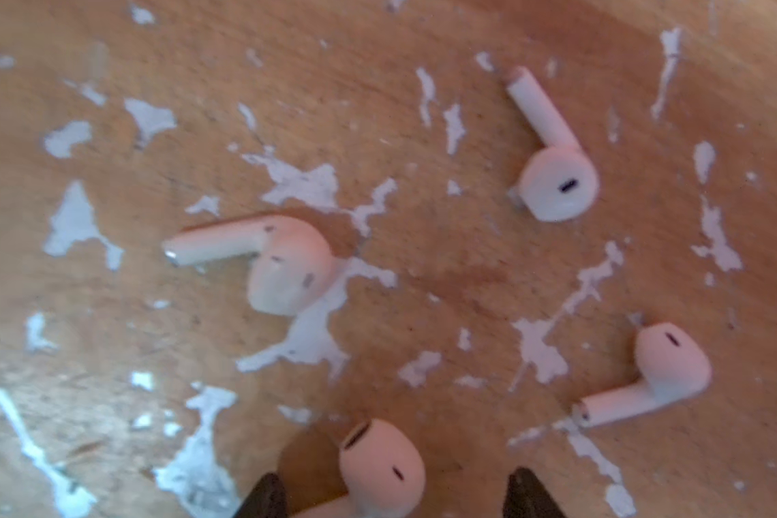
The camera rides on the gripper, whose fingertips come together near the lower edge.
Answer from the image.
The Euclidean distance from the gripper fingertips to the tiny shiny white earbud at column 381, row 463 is 0.6 cm.
